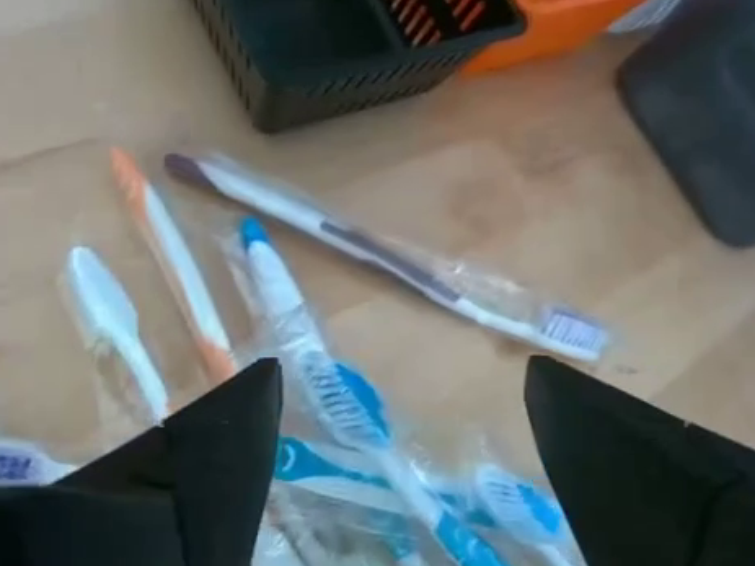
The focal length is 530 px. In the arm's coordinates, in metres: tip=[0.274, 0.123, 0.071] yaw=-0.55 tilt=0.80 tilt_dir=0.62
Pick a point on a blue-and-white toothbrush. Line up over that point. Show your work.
Blue-and-white toothbrush: pixel (341, 393)
Spot straight below the gripper: (308, 413)
Offset right in the image ≈ 0.009 m
Offset up in the image ≈ 0.006 m
Image right, in the arm's axes = (cos(yaw), sin(yaw)) = (cos(-0.55), sin(-0.55)) = (0.853, -0.523)
Image up, in the arm's axes = (-sin(yaw), cos(yaw)) = (0.523, 0.853)
Move = offset right × image right + offset up × image up = 0.009 × (0.853, -0.523) + 0.006 × (0.523, 0.853) = (0.011, 0.000) m
Target = tip + move = (0.274, 0.123) + (0.011, 0.000) = (0.285, 0.123) m
Distance to move = √(0.011² + 0.000²) = 0.011 m
Already lined up (within 0.02 m)? 0.011 < 0.02, so yes
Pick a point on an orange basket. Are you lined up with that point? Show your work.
Orange basket: pixel (569, 8)
Spot straight below the gripper: (308, 413)
Offset right in the image ≈ 0.090 m
Offset up in the image ≈ 0.159 m
Image right, in the arm's axes = (cos(yaw), sin(yaw)) = (cos(-0.55), sin(-0.55)) = (0.853, -0.523)
Image up, in the arm's axes = (-sin(yaw), cos(yaw)) = (0.523, 0.853)
Move = offset right × image right + offset up × image up = 0.090 × (0.853, -0.523) + 0.159 × (0.523, 0.853) = (0.160, 0.089) m
Target = tip + move = (0.274, 0.123) + (0.160, 0.089) = (0.434, 0.212) m
Distance to move = √(0.160² + 0.089²) = 0.183 m
Lined up (within 0.02 m)? 0.183 ≥ 0.02, so no
